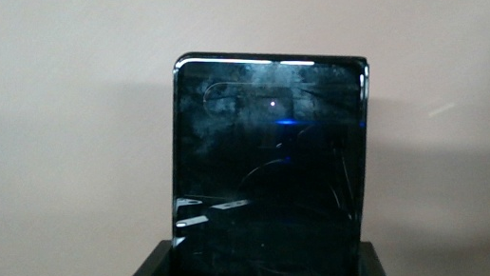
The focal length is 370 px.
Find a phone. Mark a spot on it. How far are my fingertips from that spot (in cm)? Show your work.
Where the fingertips would meet: at (268, 256), depth ≈ 16.4 cm
Phone: at (270, 129), depth ≈ 14.1 cm
Ahead = object depth - fingertip depth = 14.1 - 16.4 = -2.3 cm
Right of the fingertips ≈ 0.2 cm
Down from the fingertips ≈ -5.7 cm
Distance = √(ahead² + right² + down²) = √((-2.3)² + 0.2² + (-5.7)²) = 6.1 cm
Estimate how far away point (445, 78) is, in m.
0.23
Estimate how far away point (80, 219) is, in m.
0.23
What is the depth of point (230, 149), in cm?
14.2
